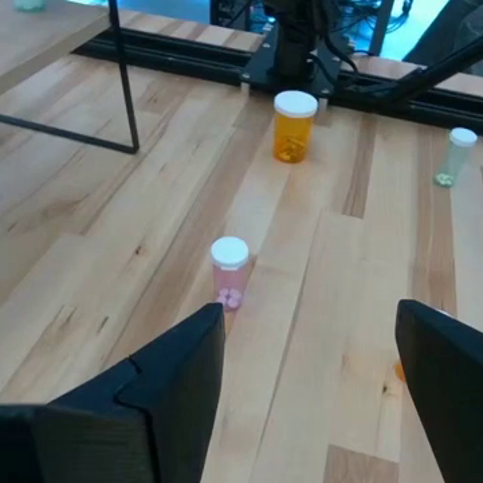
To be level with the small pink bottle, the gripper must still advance 7.5 in.
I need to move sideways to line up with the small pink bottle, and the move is 1.5 in to the left.
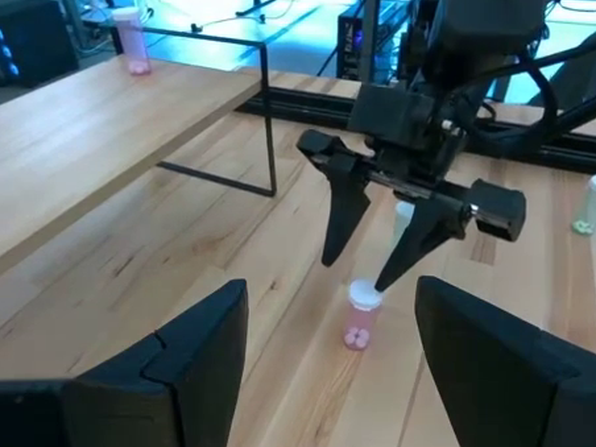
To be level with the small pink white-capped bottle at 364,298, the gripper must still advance 7.2 in.
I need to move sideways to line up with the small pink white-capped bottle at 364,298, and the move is 1.7 in to the right.
